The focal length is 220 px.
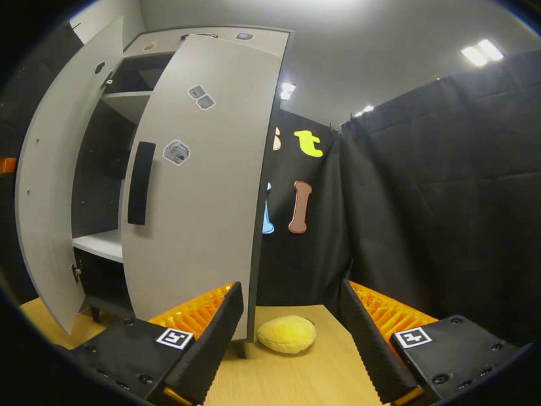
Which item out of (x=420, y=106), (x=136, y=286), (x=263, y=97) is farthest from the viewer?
(x=420, y=106)

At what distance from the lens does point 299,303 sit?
105.3 cm

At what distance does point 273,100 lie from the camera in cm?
39.9

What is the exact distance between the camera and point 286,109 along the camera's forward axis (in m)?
1.365

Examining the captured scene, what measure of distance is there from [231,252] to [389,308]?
328mm

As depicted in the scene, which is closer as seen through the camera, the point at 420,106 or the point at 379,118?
the point at 420,106

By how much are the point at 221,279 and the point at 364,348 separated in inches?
13.50

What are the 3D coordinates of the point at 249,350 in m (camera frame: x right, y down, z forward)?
(-0.080, 0.518, 0.494)

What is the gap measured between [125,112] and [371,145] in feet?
3.936

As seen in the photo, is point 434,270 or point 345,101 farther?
point 345,101

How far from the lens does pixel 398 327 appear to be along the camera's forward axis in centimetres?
7.5

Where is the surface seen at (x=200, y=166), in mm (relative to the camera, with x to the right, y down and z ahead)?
(-131, -76, 369)

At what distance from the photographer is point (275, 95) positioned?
15.68 inches

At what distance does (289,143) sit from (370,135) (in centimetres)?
49.1

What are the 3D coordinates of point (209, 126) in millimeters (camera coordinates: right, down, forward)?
(-122, -166, 369)

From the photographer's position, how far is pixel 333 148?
4.391 ft

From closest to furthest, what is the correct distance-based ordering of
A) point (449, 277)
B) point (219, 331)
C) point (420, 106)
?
point (219, 331)
point (449, 277)
point (420, 106)

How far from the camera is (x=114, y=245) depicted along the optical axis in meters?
0.470

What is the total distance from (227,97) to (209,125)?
0.079 metres

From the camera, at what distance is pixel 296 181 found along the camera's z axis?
3.640 ft

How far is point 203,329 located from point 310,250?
3.528 feet

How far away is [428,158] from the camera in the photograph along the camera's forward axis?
700mm

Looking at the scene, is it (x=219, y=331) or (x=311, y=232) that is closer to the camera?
(x=219, y=331)
